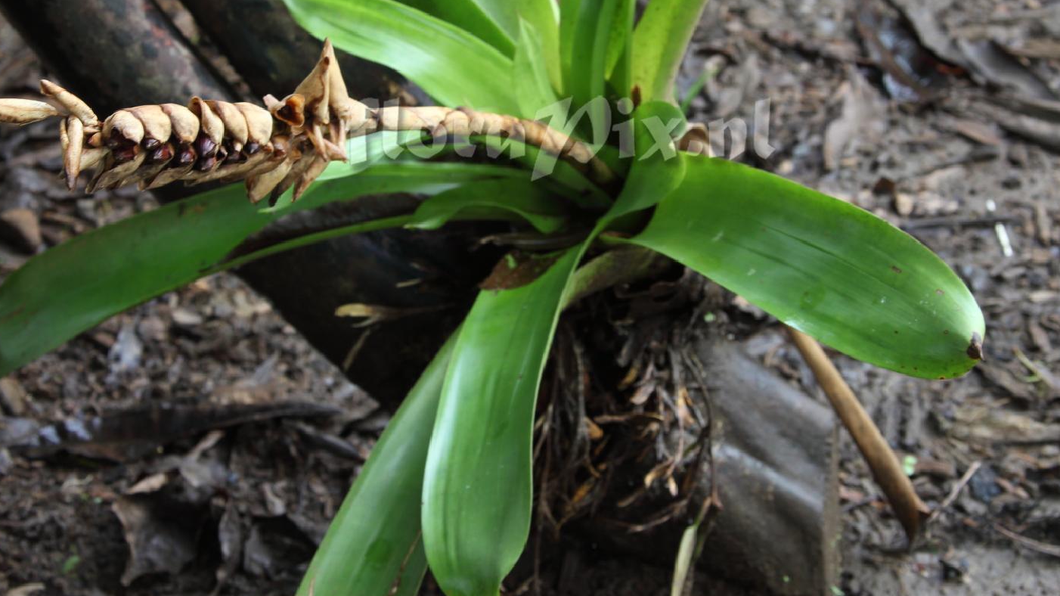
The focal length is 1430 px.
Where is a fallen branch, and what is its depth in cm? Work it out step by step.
Location: (863, 435)
Edges: (792, 327), (919, 532)
Size in the image = √((919 - 792)² + (532 - 327)²) = 241 px
Real size ≈ 11.7 cm
Distance from the camera = focal length · real size / size in the image = 1430 · 11.7 / 241 = 69.4 cm
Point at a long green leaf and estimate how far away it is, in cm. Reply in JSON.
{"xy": [160, 258], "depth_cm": 63.0}
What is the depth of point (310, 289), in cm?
68.2
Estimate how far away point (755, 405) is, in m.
0.714
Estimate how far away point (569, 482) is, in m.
0.657
